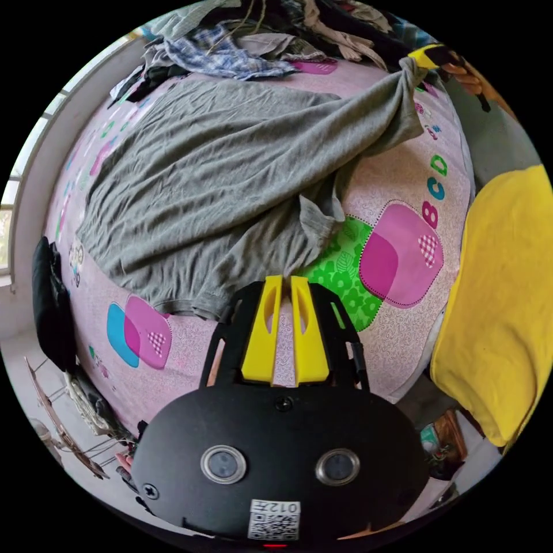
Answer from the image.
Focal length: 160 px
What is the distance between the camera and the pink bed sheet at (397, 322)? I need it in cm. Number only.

23

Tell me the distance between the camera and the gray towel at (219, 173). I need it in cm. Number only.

23

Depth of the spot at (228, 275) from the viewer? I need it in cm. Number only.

24

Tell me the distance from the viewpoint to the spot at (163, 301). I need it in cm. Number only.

26

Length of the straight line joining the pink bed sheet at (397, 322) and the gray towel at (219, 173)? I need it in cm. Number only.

40

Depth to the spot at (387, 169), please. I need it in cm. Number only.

21

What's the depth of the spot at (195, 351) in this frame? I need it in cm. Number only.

28

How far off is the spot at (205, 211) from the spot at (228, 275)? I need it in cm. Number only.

11

